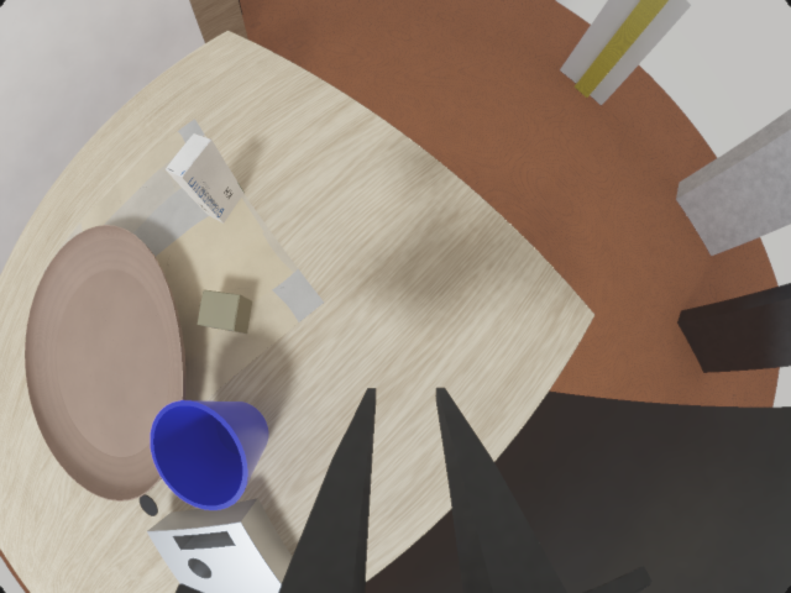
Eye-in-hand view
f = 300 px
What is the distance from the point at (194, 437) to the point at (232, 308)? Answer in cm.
10 centimetres

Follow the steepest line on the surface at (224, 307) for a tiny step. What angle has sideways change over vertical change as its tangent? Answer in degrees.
90 deg

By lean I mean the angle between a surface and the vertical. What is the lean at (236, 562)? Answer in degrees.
90 deg

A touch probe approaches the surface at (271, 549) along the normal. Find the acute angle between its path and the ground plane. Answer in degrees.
0 deg

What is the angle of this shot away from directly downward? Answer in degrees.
13 deg

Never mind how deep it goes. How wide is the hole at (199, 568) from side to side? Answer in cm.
2 centimetres

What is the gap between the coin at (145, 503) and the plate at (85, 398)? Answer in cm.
2 centimetres

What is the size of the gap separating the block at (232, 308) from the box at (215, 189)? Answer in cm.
7 centimetres

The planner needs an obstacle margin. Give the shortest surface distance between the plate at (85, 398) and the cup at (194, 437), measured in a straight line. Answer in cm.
1 centimetre

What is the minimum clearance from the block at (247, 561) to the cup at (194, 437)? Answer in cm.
3 centimetres

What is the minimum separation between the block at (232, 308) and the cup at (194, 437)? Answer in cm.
5 centimetres

